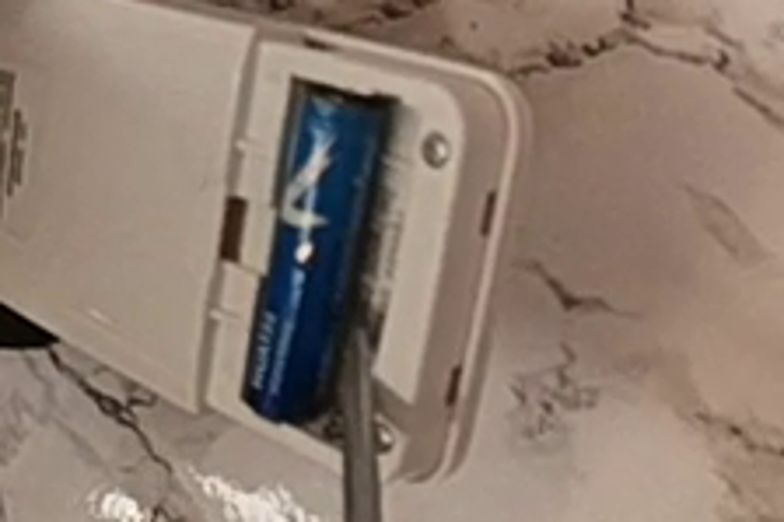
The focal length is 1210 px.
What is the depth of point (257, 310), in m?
0.15
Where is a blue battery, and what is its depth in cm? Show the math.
Location: (337, 134)
Opposite edges: (279, 422), (345, 92)
Span in the image = √((345 - 279)² + (422 - 92)²) = 337 px
Physical span ≈ 4.3 cm
Distance from the camera = focal length × physical span / span in the image = 1210 × 4.3 / 337 = 15.4 cm
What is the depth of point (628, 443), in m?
0.19
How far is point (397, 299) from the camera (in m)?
0.15
